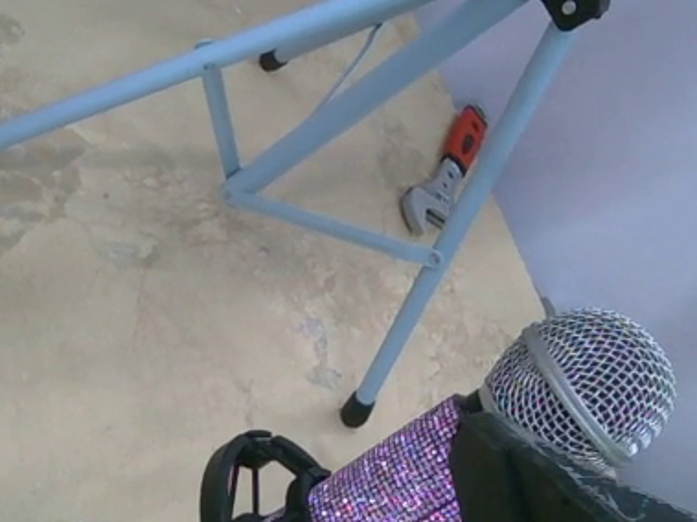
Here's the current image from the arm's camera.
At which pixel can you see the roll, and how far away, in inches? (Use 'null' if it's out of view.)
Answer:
null
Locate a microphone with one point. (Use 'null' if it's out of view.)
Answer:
(x=377, y=511)
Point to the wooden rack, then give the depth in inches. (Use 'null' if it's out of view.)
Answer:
null
